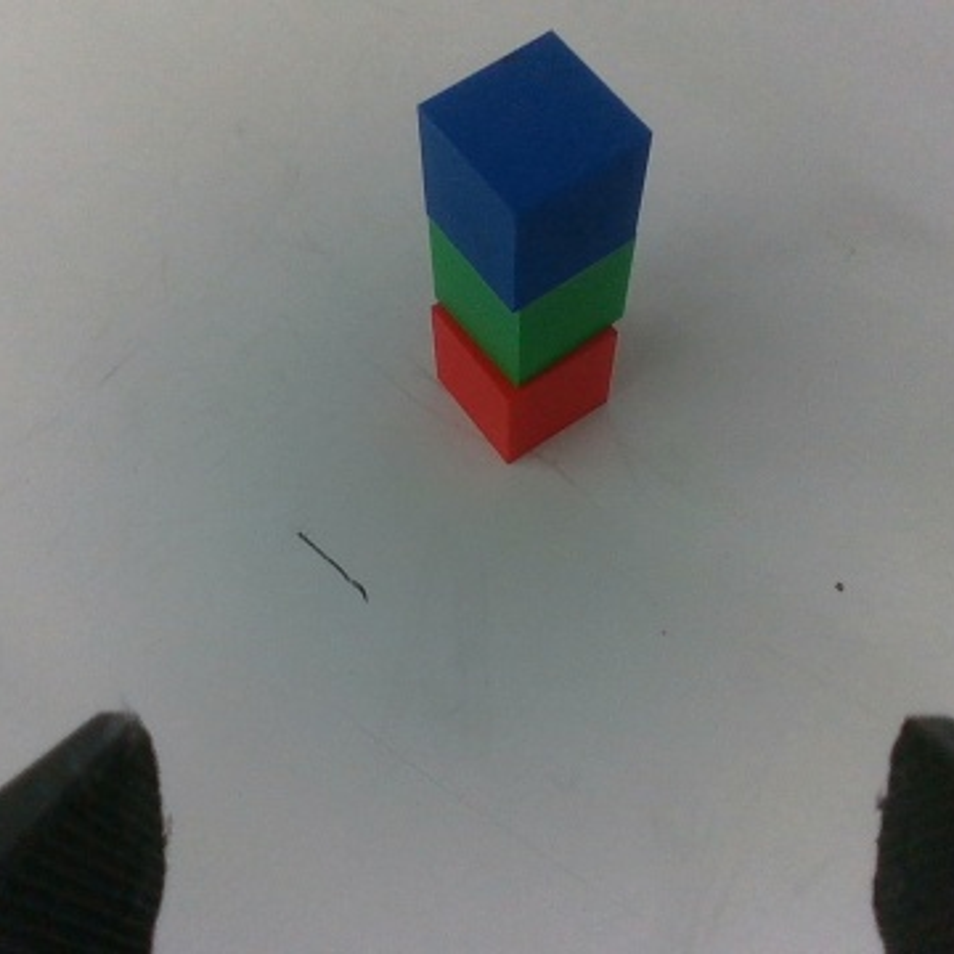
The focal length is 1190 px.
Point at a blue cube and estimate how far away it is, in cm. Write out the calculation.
Location: (539, 141)
Opposite edges: (478, 72), (593, 260)
Apparent size = sqrt((593 - 478)^2 + (260 - 72)^2) = 220 px
Actual size ≈ 6.6 cm
Distance = focal length * actual size / apparent size = 1190 * 6.6 / 220 = 35.7 cm
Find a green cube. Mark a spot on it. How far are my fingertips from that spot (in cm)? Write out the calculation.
Where the fingertips would meet: pixel (514, 806), depth ≈ 11.9 cm
Green cube: pixel (526, 335), depth ≈ 39.1 cm
Ahead = object depth - fingertip depth = 39.1 - 11.9 = 27.2 cm
Right of the fingertips ≈ 2.1 cm
Down from the fingertips ≈ -8.0 cm
Distance = sqrt(ahead^2 + right^2 + down^2) = sqrt(27.2^2 + 2.1^2 + (-8.0)^2) = 28.4 cm
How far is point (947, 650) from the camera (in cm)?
42.7
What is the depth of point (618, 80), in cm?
55.4
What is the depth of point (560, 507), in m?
0.457
